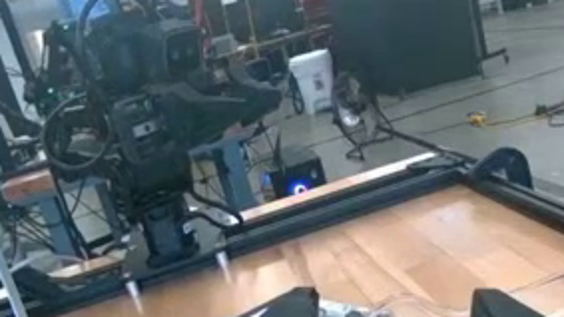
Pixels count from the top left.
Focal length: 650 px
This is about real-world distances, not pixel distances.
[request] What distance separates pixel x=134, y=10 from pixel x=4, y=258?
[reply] 11.1 inches
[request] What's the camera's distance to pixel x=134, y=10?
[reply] 25.5 inches
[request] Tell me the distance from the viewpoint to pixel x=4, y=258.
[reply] 26.8 inches
